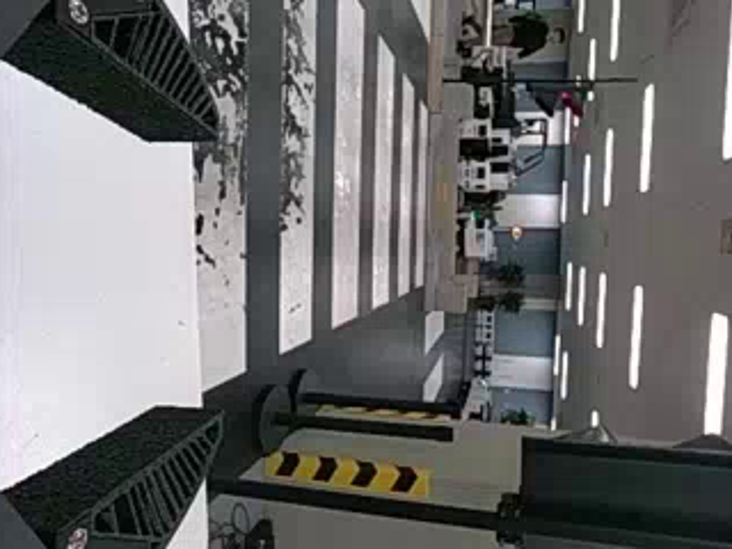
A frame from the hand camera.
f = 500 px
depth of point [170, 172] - 55cm
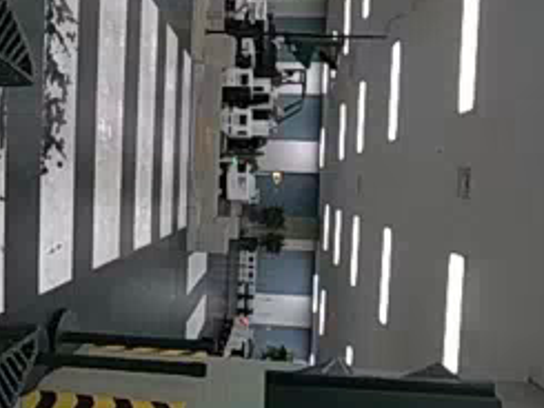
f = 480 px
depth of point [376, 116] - 751cm
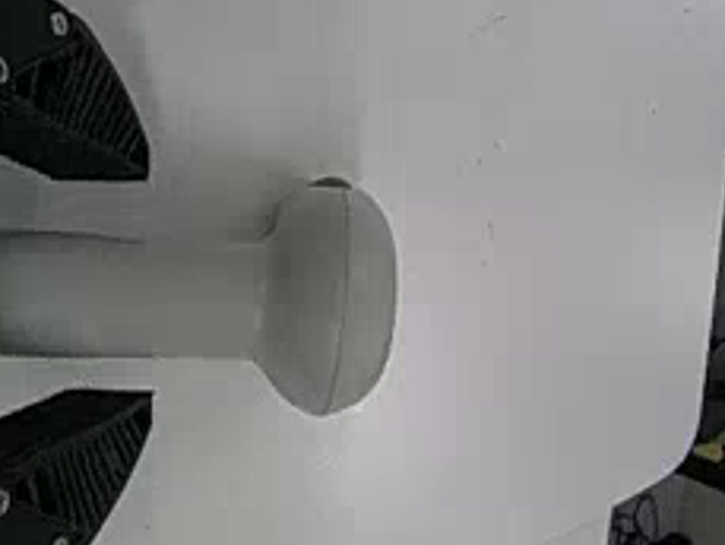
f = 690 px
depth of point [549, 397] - 36cm
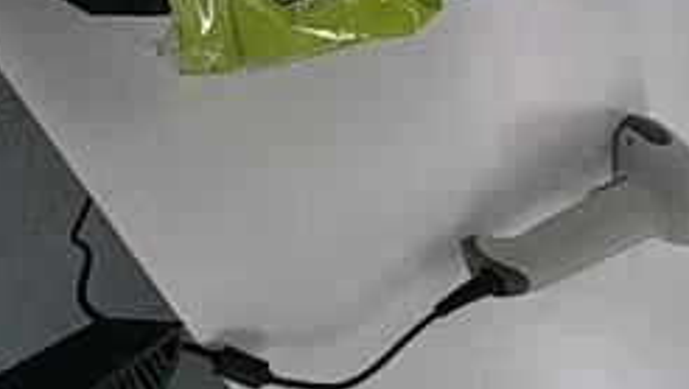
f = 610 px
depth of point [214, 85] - 26cm
